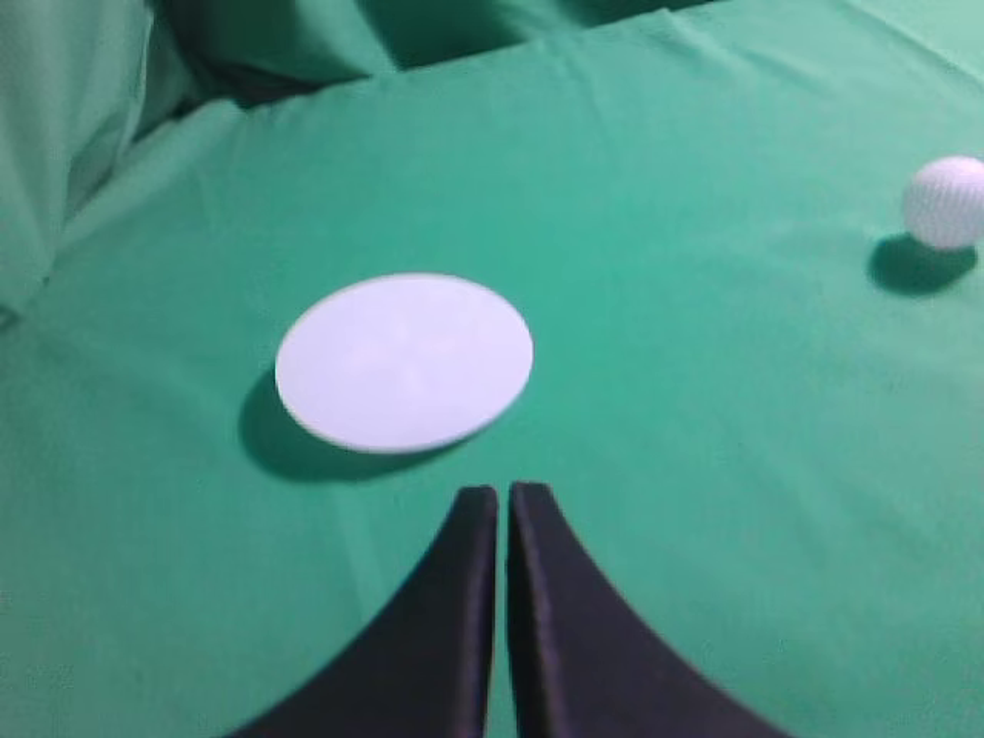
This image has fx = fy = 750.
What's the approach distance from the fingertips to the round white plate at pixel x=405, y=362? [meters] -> 0.219 m
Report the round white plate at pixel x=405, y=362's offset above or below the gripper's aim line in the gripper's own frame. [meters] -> 0.060 m down
